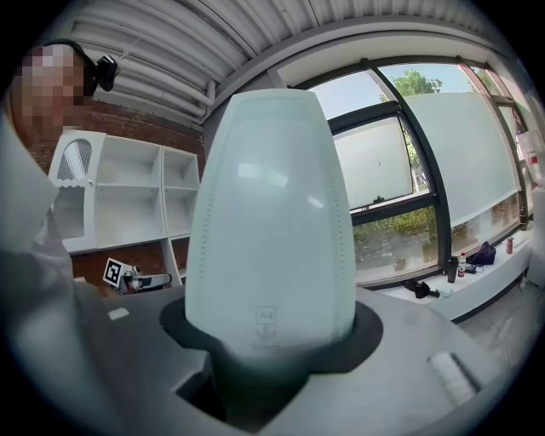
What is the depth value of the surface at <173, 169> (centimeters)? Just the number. 94.1
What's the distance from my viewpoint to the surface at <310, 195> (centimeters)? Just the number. 7.5
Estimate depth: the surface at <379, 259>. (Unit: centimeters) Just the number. 93.5
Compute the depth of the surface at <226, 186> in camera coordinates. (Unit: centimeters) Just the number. 7.6
